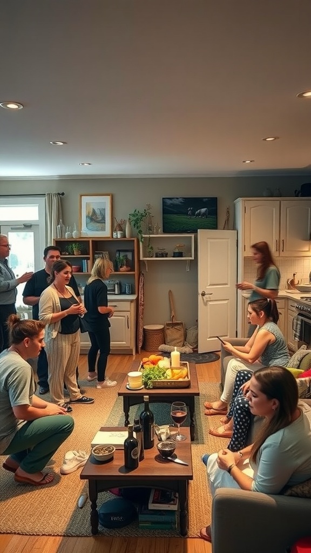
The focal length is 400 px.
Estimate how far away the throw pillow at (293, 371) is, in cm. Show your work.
Endpoints: (287, 367), (297, 378)
Real size ~ 10.4 cm
Size in pixels = sqrt((297 - 287)**2 + (378 - 367)**2) = 15 px
Distance from the camera = focal length * real size / size in pixels = 400 * 10.4 / 15 = 277.3 cm
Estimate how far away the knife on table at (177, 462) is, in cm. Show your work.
Endpoints: (168, 456), (187, 466)
Real size ~ 12.0 cm
Size in pixels = sqrt((187 - 168)**2 + (466 - 456)**2) = 21 px
Distance from the camera = focal length * real size / size in pixels = 400 * 12.0 / 21 = 228.6 cm
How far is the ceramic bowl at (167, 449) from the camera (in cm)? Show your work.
Endpoints: (156, 447), (176, 447)
Real size ~ 10.7 cm
Size in pixels = 176 - 156 = 20 px
Distance from the camera = focal length * real size / size in pixels = 400 * 10.7 / 20 = 214.0 cm
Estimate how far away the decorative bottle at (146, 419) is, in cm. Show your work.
Endpoints: (145, 395), (148, 449)
Real size ~ 31.2 cm
Size in pixels = sqrt((148 - 145)**2 + (449 - 395)**2) = 54 px
Distance from the camera = focal length * real size / size in pixels = 400 * 31.2 / 54 = 231.1 cm
